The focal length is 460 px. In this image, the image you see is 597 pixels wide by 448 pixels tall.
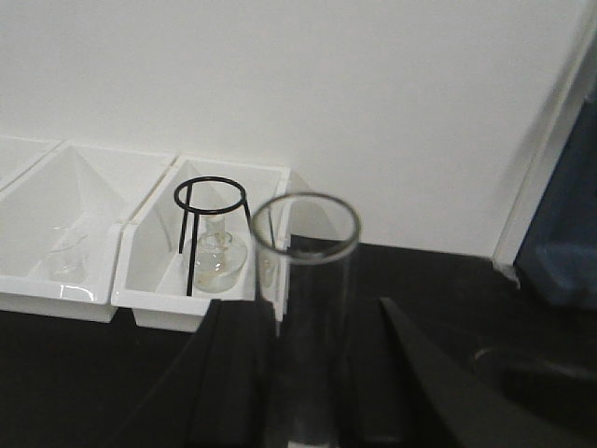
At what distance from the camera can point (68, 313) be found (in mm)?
513

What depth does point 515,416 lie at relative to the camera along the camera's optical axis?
69mm

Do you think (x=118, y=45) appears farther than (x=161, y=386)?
Yes

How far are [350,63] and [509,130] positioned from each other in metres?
0.219

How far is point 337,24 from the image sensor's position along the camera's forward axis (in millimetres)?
537

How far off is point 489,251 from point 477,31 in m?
0.315

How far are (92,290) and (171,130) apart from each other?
0.245 meters

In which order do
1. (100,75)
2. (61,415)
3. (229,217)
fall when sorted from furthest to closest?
(100,75), (229,217), (61,415)

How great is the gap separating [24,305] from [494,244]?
0.610 meters

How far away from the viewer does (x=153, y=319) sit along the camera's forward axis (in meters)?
0.507

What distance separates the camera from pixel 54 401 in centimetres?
43.6

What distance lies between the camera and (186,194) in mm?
557

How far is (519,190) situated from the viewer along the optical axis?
24.64 inches

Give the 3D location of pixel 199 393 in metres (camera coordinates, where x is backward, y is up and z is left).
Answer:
(-0.080, -0.032, 0.017)

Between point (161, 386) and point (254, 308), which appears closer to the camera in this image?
point (161, 386)

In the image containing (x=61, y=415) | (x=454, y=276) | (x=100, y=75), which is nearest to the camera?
(x=61, y=415)

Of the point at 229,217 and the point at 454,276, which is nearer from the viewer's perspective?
the point at 229,217

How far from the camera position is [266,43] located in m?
0.555

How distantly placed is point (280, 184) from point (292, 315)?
0.506 metres

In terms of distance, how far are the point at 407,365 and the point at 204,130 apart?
1.872 feet

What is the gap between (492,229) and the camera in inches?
26.07

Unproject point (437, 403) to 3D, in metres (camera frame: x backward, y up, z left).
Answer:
(-0.071, -0.030, -0.021)

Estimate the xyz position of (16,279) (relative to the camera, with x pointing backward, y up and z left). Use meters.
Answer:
(-0.477, -0.072, 0.287)
